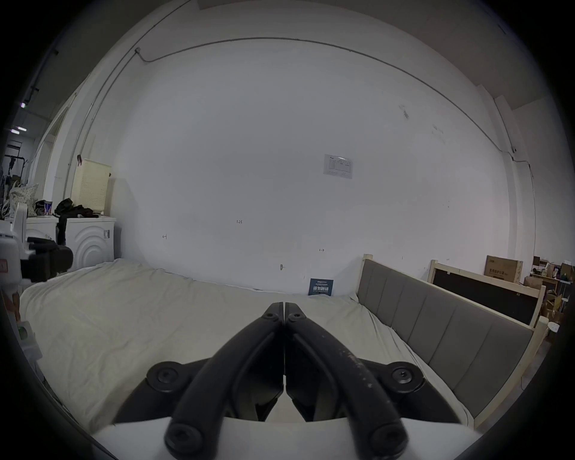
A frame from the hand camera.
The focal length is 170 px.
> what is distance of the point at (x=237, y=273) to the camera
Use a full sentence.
From the lens, the point at (x=237, y=273) is about 118.9 cm away.
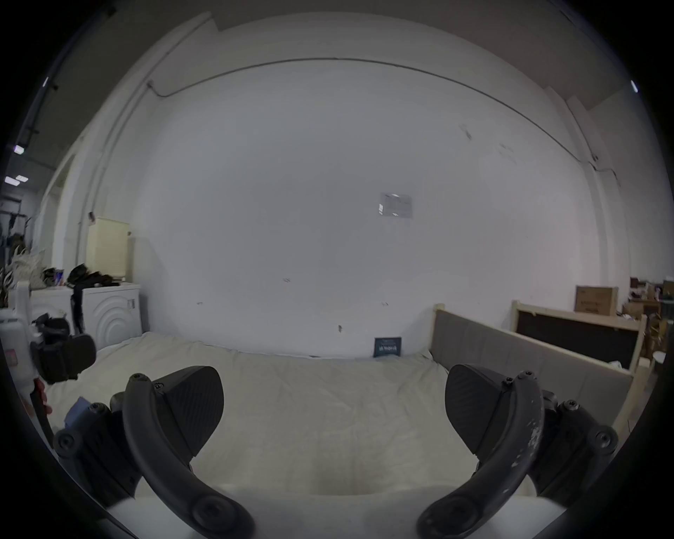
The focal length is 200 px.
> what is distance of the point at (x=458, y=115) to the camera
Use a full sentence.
From the lens, the point at (x=458, y=115) is about 122.2 cm away.
